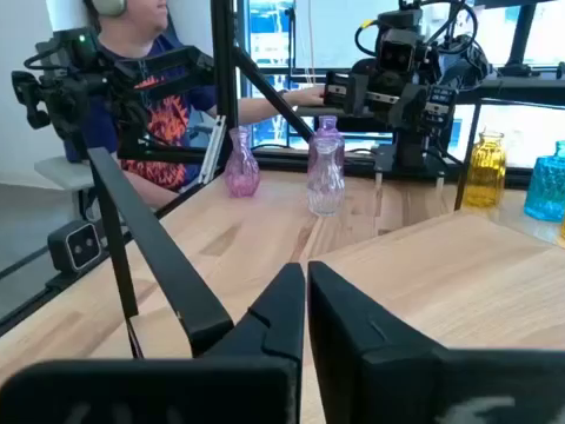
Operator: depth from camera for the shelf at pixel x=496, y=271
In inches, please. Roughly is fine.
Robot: The shelf at pixel x=496, y=271 sits about 14 in away.
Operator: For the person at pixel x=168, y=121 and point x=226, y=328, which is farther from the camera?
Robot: I think the person at pixel x=168, y=121.
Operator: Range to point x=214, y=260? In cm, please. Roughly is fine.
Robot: Point x=214, y=260 sits about 46 cm away.
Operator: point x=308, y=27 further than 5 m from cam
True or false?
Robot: False.
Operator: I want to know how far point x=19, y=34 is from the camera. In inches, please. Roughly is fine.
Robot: About 105 in.
